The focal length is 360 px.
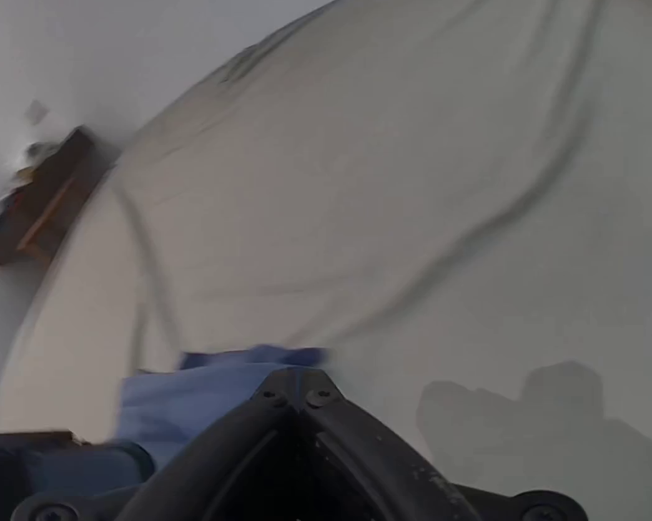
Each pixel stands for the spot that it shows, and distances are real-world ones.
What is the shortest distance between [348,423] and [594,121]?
35.3 cm

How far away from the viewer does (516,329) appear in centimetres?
22.1

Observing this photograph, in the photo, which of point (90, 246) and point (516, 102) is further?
point (90, 246)

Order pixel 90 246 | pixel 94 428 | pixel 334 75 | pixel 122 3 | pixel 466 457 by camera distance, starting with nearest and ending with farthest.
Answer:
pixel 466 457, pixel 94 428, pixel 334 75, pixel 90 246, pixel 122 3

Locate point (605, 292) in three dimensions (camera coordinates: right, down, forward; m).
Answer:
(0.191, 0.028, 0.195)

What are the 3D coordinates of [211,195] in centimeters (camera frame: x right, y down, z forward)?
(-19.6, -10.9, 57.7)

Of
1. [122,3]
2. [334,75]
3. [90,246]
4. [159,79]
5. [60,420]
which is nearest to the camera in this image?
[60,420]

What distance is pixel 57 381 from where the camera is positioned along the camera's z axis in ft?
1.72

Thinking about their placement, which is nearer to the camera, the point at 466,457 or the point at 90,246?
the point at 466,457

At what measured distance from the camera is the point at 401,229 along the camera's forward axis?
1.063 ft

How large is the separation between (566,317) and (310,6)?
131.8cm

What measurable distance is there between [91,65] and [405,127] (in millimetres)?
1596

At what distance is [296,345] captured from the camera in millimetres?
311

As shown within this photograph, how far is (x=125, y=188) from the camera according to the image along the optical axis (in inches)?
37.82

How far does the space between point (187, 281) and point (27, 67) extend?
1.77 meters

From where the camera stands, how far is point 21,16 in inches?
37.23

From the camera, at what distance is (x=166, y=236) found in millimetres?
583

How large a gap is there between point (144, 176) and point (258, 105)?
430 millimetres

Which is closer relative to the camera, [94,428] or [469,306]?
[469,306]

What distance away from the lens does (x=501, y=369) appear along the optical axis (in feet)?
0.70

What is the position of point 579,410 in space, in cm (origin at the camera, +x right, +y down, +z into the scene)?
(15.3, 9.5, 16.9)

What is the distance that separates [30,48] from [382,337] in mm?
1978

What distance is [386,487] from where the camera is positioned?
0.06m
